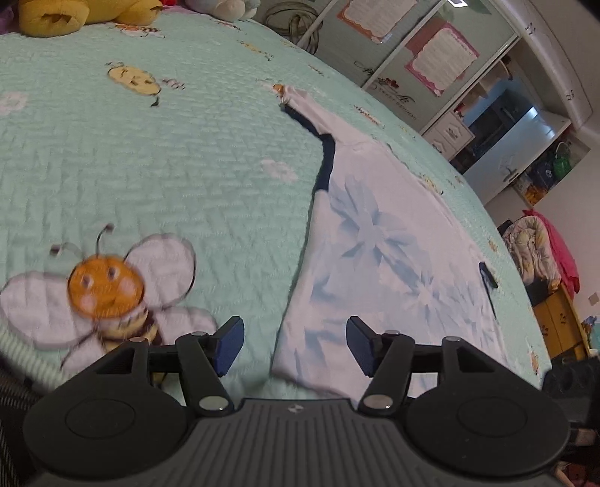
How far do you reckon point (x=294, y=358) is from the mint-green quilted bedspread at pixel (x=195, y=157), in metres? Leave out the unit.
0.211
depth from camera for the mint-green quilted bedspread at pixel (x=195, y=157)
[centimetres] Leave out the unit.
25.9
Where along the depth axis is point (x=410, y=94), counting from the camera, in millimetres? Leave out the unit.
2024
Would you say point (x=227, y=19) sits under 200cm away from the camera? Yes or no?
Yes.
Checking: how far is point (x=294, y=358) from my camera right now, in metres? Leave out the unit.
0.192
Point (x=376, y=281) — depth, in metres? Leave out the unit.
0.315
